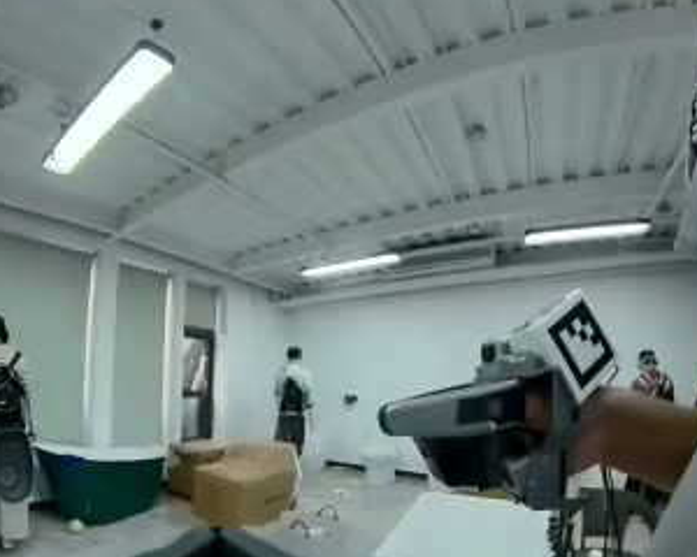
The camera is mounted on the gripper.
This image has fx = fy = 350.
The camera's distance to the surface at 124,502 comes out to 2.00 meters.
In the real scene, the surface at 447,152 and the surface at 70,414 are separated by 3.83 meters, point to point.
The camera's distance to the surface at 496,263 comes out to 4.54 meters.
Measured from the camera, the surface at 447,152 is 2.76 meters away.
